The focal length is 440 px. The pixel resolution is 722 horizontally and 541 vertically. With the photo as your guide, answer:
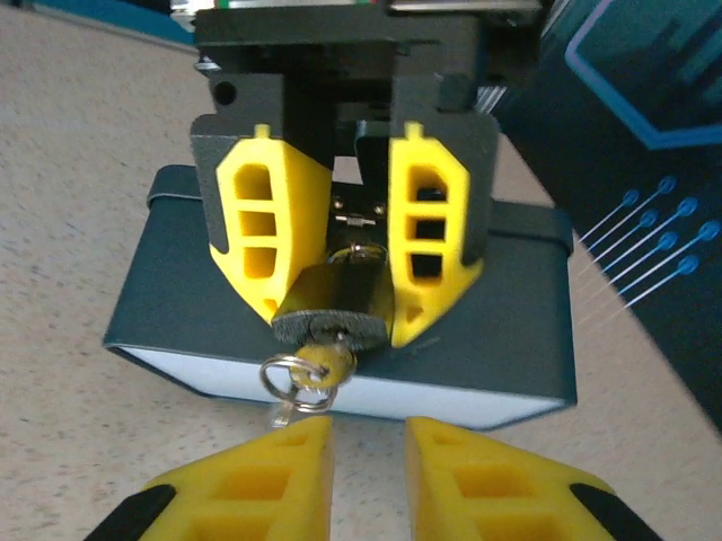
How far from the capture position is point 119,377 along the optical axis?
0.847ft

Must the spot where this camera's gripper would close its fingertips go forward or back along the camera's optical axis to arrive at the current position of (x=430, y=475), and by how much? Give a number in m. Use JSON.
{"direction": "back", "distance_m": 0.027}

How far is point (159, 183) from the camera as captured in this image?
0.579 ft

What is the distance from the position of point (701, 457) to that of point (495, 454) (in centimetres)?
51.1

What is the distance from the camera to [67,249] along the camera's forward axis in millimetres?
293

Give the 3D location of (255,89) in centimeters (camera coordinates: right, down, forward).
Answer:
(-2.7, -4.7, 11.1)

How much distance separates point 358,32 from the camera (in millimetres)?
101

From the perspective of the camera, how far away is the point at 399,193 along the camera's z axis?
0.112 m

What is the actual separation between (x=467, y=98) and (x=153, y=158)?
0.349 metres

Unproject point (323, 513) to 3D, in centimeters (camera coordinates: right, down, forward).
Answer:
(-0.7, 4.2, 7.7)

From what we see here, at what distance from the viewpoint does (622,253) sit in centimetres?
58.5

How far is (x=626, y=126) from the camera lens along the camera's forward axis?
586 millimetres

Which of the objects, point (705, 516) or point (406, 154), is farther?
point (705, 516)

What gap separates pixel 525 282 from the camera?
16.1 cm

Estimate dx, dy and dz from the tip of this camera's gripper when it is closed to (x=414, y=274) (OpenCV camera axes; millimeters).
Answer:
(13, -35, 32)

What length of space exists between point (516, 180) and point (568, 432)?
40.1 cm

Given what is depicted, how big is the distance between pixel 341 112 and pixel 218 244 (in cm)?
6.0

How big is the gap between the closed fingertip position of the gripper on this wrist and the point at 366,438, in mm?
221

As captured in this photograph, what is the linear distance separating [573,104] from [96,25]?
63.1 cm

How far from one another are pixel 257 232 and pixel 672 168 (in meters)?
0.591

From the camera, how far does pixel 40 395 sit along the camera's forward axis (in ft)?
0.773

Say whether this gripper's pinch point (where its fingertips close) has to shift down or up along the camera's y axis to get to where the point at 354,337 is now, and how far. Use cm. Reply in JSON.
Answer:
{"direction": "up", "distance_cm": 1.8}

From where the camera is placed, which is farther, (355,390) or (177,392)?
(177,392)

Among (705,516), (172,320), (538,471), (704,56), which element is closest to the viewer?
(538,471)

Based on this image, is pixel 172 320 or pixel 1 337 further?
pixel 1 337

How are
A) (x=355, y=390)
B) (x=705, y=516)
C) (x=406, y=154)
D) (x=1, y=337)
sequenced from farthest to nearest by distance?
(x=705, y=516) → (x=1, y=337) → (x=355, y=390) → (x=406, y=154)

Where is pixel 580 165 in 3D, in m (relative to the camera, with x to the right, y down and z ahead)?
(0.319, -0.161, 0.643)
